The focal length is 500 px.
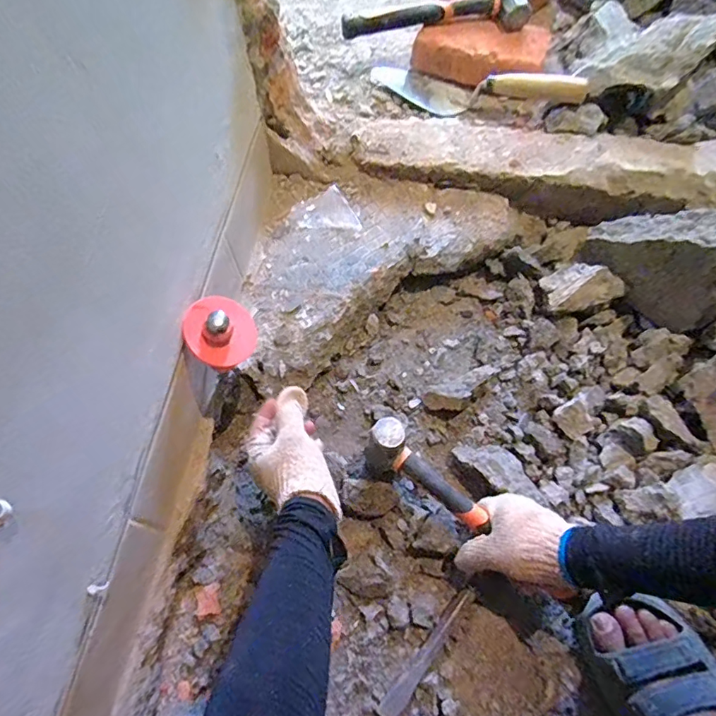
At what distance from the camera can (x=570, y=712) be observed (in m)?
0.525

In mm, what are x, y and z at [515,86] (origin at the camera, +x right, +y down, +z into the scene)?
(230, -399, 765)

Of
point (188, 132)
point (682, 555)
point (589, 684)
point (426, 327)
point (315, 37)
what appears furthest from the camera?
point (315, 37)

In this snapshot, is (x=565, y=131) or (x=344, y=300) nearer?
(x=344, y=300)

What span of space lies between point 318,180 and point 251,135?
137 millimetres

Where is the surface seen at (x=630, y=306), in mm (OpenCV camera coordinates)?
(362, -68, 685)

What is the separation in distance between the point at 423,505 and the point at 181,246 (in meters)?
0.408

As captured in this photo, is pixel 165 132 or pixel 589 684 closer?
pixel 165 132

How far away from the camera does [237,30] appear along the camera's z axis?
55.3cm

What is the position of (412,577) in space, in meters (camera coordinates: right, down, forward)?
(0.064, 0.262, 0.582)

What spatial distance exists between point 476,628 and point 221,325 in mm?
443

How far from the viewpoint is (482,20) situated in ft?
2.680

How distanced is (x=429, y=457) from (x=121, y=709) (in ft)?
1.431

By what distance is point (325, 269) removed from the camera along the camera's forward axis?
0.701m

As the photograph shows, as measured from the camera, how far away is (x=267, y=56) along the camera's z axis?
62.6 centimetres

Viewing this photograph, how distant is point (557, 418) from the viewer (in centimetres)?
63.9

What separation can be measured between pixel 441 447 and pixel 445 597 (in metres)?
0.181

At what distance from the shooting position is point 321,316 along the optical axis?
2.192ft

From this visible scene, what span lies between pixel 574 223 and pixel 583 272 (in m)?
0.131

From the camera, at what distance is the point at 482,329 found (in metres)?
0.722

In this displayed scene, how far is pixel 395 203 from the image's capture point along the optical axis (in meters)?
0.747

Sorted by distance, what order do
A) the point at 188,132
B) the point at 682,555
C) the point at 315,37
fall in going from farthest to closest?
the point at 315,37 > the point at 188,132 > the point at 682,555

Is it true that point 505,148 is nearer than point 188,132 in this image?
No
